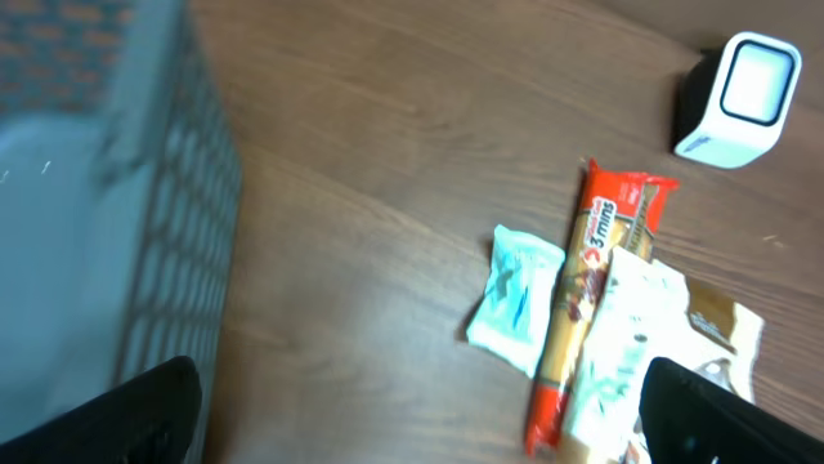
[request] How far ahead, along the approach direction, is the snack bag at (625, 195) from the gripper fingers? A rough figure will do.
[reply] 0.34 m
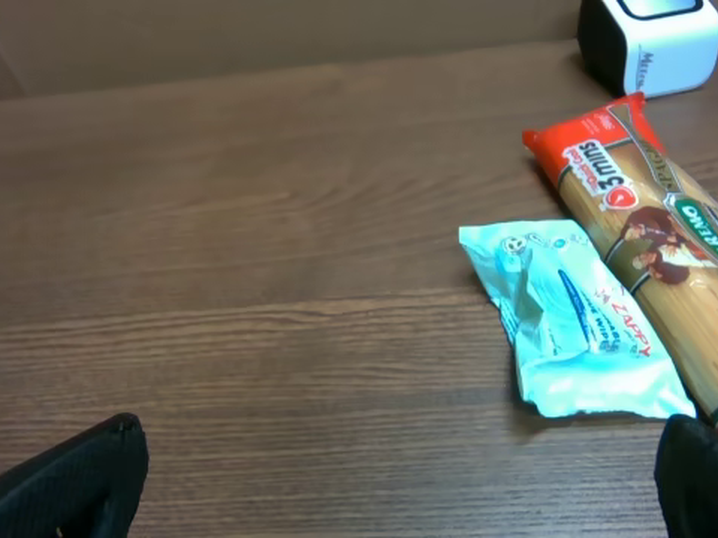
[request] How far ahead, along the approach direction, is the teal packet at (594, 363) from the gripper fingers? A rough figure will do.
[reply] 0.12 m
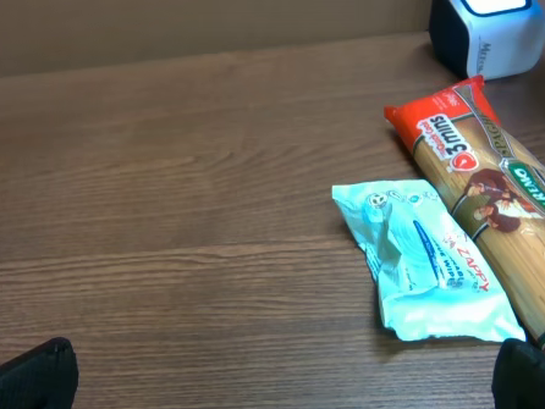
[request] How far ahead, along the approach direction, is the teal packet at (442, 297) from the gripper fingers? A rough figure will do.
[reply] 0.12 m
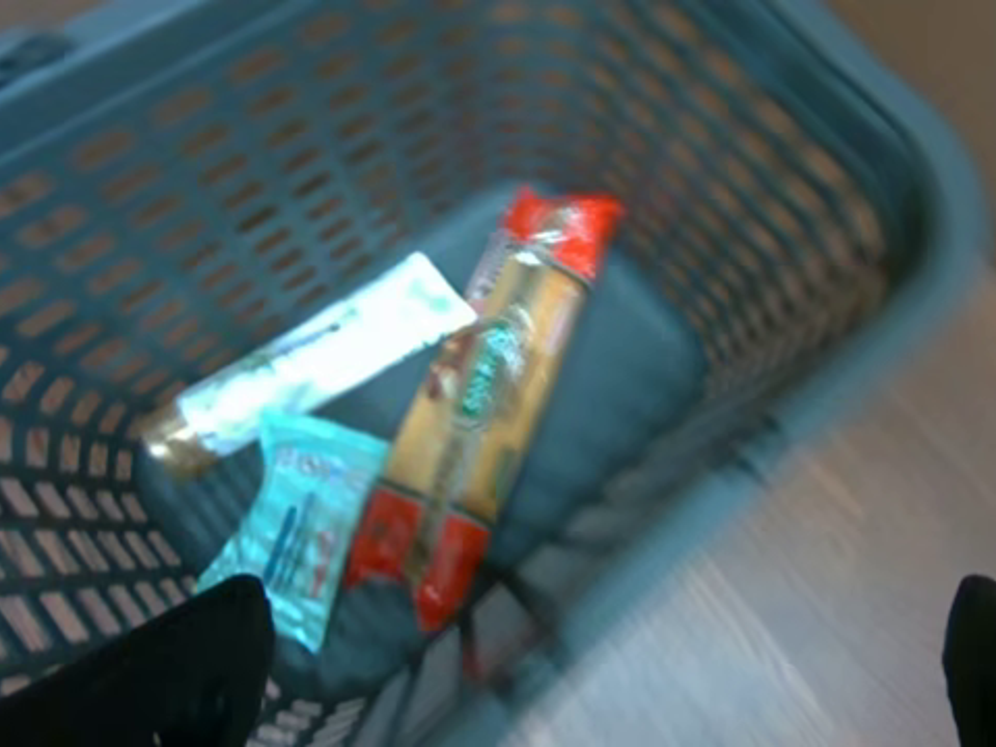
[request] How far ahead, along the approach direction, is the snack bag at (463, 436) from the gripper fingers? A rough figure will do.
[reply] 0.30 m
